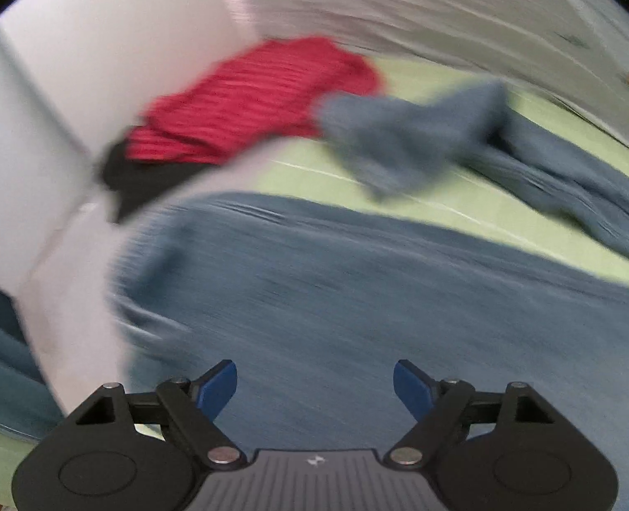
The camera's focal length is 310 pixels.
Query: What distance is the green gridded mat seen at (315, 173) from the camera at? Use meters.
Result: Roughly 0.287 meters from the viewpoint.
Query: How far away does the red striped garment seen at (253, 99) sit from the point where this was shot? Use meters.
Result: 0.326 meters from the camera.
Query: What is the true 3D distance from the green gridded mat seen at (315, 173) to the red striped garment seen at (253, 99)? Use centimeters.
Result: Around 13.3 centimeters, point to point.
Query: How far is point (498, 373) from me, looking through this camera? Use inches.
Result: It's roughly 6.5 inches from the lens.
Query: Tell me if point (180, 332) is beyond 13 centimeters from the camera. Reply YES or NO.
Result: YES
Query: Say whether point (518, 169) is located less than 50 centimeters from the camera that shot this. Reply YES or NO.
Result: YES
